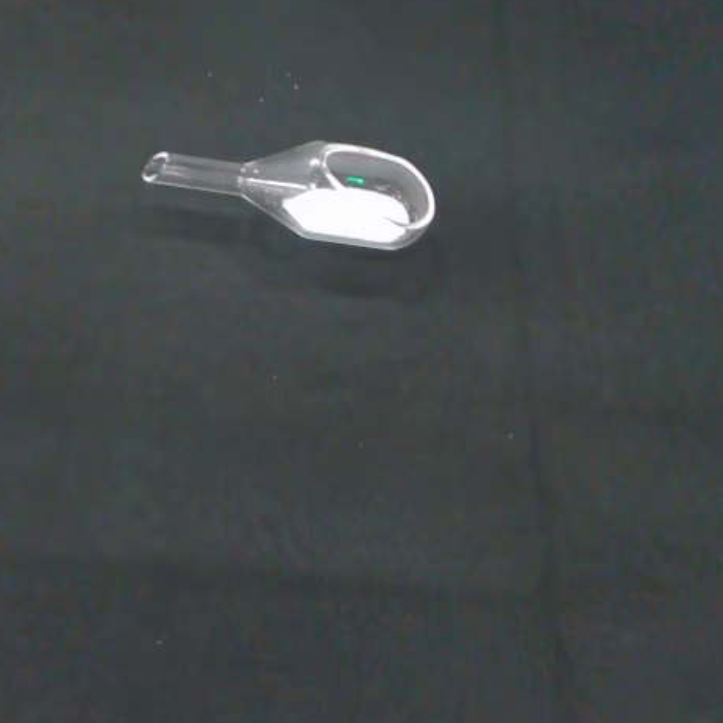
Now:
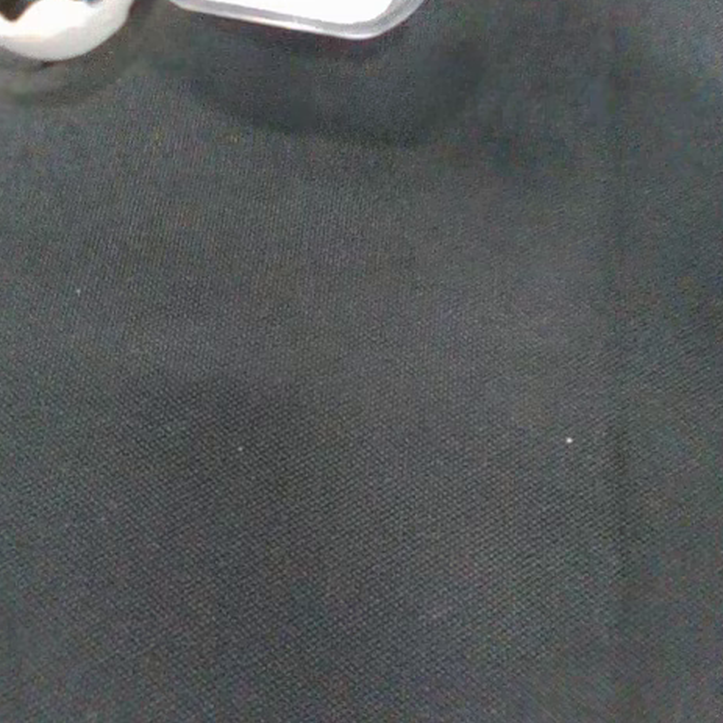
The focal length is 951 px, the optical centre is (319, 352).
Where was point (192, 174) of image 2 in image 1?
[323, 312]
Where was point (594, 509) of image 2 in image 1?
[533, 462]
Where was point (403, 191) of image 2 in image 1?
[426, 316]
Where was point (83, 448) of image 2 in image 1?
[292, 443]
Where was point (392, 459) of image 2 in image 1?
[437, 443]
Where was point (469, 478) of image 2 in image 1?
[474, 450]
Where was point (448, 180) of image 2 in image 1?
[448, 310]
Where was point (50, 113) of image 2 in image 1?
[249, 285]
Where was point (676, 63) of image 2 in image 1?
[554, 248]
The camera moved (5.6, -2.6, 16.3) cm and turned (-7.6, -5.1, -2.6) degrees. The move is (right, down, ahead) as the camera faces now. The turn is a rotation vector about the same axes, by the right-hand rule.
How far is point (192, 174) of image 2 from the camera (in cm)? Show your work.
Same point in image 1: (323, 312)
Lens distortion: small
Without the rotation = (323, 312) rotated by (7.6, 5.1, 2.6) degrees = (413, 186)
Shift in x = 413 − 192 = 221 px
Pixels from centre = 413 − 319 = 94 px
Depth = (focal length × move right − pixels from centre × move ahead) / shift = (951 × 5.6 − 94 × 16.3) / 221 = (5325.6 − 1532.2) / 221 = 3793.4 / 221 = 17.2 cm
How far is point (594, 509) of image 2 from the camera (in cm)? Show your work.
Same point in image 1: (533, 462)
Lens distortion: small
Without the rotation = (533, 462) rotated by (7.6, 5.1, 2.6) degrees = (620, 348)
Shift in y = 348 − 509 = -161 px
Pixels from centre = 348 − 352 = -4 px
Depth = (focal length × move down − pixels from centre × move ahead) / shift = (951 × (-2.6) − (-4) × 16.3) / (-161) = (-2472.6 − (-65.2)) / (-161) = -2407.4 / (-161) = 15.0 cm
